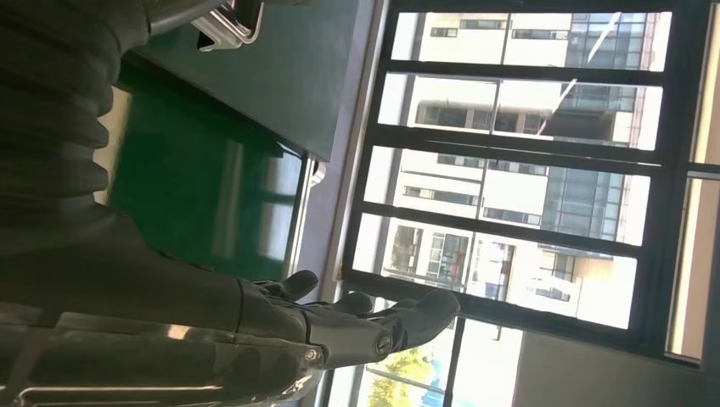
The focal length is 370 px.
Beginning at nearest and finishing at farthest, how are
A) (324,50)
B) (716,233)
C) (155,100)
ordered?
(155,100) < (324,50) < (716,233)

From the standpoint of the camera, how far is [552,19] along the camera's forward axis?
2662mm

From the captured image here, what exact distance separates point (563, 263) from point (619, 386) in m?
0.754

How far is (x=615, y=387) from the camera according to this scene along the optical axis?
2.039 metres

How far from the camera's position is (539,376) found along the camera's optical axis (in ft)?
7.204

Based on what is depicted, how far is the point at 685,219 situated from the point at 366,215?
2.013 m

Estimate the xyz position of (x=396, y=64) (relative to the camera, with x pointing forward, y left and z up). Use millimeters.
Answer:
(2961, -309, 1170)

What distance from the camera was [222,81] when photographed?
41.3cm

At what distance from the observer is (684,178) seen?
7.116 ft

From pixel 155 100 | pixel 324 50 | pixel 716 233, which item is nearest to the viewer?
pixel 155 100

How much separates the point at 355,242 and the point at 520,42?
1954 millimetres

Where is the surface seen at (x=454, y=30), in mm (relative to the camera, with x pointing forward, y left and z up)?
(2909, -767, 1419)

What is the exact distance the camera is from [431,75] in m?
2.917

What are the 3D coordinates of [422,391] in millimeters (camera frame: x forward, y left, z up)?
(2523, -441, -1275)

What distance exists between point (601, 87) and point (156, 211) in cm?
293.9

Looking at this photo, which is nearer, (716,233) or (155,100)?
(155,100)

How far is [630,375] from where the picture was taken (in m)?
2.028

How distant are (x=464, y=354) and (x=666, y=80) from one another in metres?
2.215

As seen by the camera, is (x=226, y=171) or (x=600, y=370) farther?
(x=600, y=370)

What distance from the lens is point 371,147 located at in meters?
2.920

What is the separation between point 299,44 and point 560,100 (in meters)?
2.590

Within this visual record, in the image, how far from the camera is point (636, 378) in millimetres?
2015

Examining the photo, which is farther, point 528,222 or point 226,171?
point 528,222
